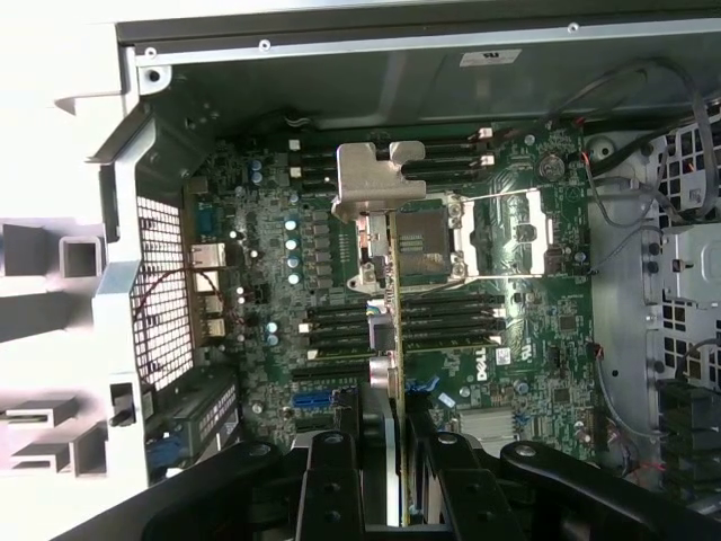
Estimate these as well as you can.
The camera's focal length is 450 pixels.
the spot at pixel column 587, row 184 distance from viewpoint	34.9 cm.
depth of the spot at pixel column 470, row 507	7.9 cm.
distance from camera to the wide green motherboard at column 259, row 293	33.6 cm.
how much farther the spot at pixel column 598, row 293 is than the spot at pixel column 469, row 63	12.4 cm.
